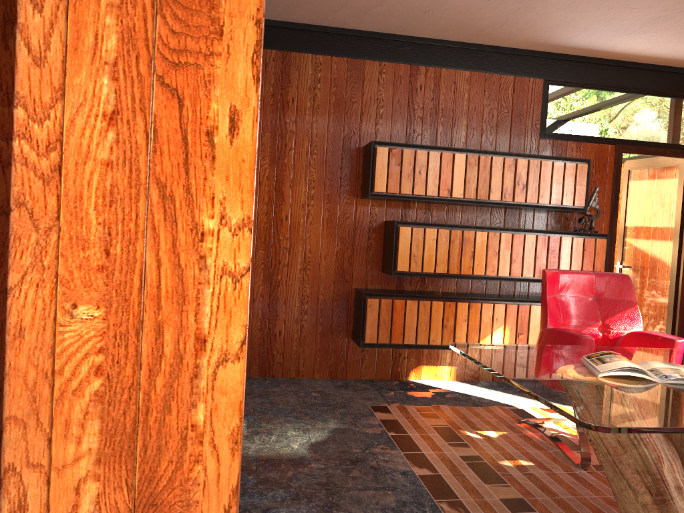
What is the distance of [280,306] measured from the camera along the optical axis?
4.35 m

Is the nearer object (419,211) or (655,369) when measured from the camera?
(655,369)

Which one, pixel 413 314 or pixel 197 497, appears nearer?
pixel 197 497

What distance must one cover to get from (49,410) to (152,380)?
15 centimetres

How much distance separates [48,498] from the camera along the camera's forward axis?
86 centimetres

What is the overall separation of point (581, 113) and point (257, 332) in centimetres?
305

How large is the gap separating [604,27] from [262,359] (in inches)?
130

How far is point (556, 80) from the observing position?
461 centimetres

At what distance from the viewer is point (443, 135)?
177 inches

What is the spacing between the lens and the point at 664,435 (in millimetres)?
2146

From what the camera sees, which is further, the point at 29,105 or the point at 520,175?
the point at 520,175

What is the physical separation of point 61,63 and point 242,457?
2.36 meters

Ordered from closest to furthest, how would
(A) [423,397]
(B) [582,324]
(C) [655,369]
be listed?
(C) [655,369] < (B) [582,324] < (A) [423,397]

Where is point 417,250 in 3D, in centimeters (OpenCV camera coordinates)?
(53, -4, 417)

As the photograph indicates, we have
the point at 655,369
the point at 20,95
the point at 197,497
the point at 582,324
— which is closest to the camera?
the point at 20,95

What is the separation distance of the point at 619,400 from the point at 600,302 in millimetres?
1857

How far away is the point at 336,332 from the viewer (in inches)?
174

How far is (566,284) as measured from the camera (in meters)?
3.56

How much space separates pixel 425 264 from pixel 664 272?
234 cm

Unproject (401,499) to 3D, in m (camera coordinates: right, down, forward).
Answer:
(0.25, 1.02, 2.48)

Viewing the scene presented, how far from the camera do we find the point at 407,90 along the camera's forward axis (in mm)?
4417

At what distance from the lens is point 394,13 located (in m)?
3.96

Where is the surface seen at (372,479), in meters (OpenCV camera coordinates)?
(0.14, 1.01, 2.67)
